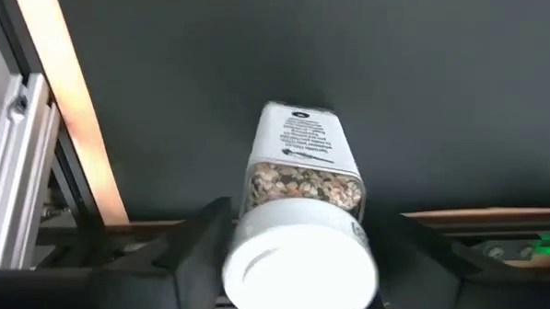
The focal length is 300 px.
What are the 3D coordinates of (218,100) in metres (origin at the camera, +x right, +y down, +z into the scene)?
(-0.032, -0.031, 0.169)

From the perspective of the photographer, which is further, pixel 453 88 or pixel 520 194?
pixel 520 194

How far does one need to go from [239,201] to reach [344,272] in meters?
0.127

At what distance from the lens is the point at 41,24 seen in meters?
0.151

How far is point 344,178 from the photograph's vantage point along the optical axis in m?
0.097

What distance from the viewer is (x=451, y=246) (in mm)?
71

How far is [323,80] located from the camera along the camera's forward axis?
16.4 centimetres

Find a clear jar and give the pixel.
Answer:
[298,179]

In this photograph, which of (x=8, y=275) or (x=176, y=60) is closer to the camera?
(x=8, y=275)

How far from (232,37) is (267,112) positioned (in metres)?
0.044

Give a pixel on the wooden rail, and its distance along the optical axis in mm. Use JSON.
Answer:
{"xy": [62, 101], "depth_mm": 169}

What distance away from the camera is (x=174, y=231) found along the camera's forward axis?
0.075 m

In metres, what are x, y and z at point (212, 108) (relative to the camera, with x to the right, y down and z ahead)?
(-0.036, -0.027, 0.171)

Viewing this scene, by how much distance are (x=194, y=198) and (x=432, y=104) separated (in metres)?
0.157

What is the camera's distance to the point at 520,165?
0.608ft

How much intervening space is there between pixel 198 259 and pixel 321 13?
13.0cm

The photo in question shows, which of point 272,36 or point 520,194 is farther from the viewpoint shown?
point 520,194

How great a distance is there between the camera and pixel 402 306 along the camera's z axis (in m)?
0.080

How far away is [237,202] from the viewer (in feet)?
0.658

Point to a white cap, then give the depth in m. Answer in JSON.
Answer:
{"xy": [302, 267], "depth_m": 0.081}
